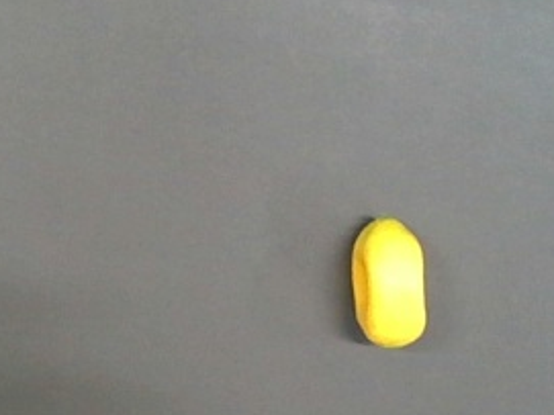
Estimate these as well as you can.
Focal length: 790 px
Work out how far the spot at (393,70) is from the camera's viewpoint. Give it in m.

0.54 m

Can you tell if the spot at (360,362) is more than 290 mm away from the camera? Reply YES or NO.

YES

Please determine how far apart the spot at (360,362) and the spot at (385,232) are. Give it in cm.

10 cm

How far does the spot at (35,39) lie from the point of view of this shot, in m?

0.51 m

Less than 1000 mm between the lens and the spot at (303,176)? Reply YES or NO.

YES

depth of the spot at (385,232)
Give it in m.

0.52 m

